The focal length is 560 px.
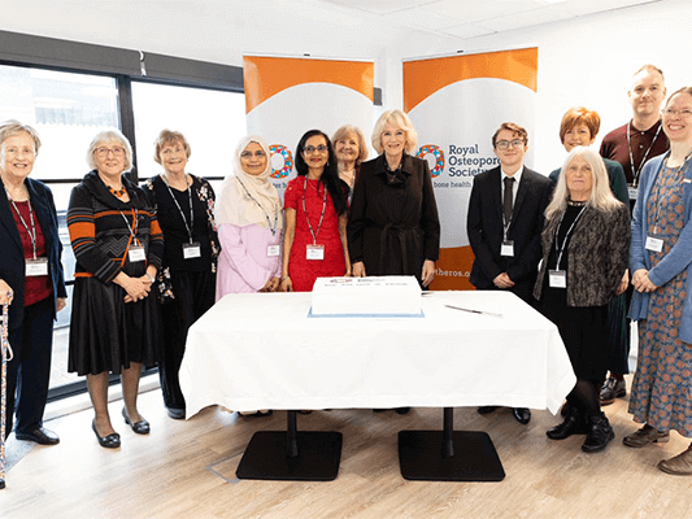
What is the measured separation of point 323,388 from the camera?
2.20m

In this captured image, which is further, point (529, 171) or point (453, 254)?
point (453, 254)

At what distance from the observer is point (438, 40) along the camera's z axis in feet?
17.0

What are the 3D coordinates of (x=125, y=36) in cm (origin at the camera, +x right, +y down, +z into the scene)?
(-142, -143, 357)

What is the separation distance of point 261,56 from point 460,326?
7.96 ft

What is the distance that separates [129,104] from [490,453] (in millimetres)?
3125

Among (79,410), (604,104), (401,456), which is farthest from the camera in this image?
(604,104)

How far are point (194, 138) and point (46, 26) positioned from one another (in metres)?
1.47

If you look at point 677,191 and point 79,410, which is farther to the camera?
point 79,410

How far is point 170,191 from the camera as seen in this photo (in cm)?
313

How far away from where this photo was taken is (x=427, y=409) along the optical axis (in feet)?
11.1

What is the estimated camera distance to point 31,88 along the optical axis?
346 centimetres

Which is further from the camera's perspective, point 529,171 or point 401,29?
point 401,29

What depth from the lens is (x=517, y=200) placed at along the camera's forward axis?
305cm

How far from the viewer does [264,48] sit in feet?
14.6

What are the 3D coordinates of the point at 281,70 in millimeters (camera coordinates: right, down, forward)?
(-433, -1260, 3716)

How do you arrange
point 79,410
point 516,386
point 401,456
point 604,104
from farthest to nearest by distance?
point 604,104
point 79,410
point 401,456
point 516,386

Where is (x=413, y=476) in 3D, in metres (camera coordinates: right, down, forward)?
(0.31, 0.99, 2.56)

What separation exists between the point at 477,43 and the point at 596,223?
301 centimetres

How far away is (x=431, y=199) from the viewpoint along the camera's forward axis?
3253 mm

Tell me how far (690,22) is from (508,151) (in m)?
2.02

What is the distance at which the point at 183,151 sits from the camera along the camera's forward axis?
316cm

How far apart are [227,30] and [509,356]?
3.23m
